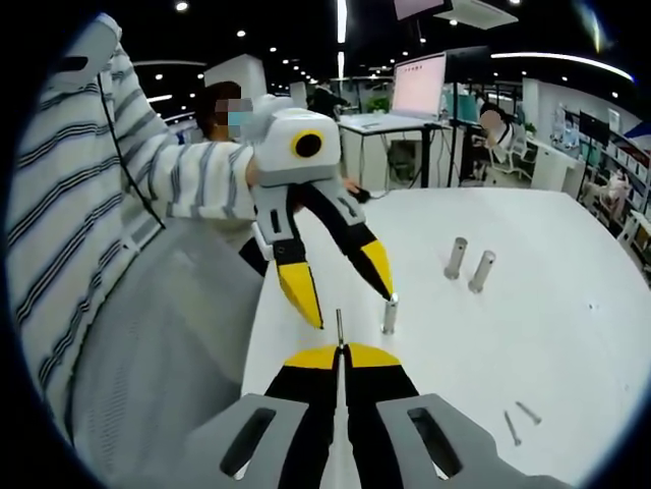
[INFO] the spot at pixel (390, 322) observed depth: 22.7 cm
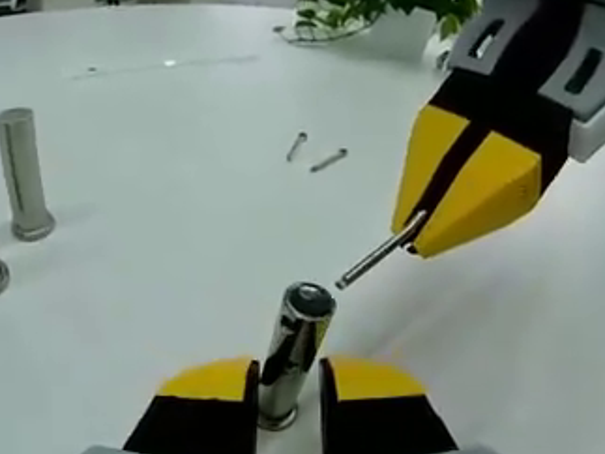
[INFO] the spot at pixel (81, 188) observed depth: 21.4 cm
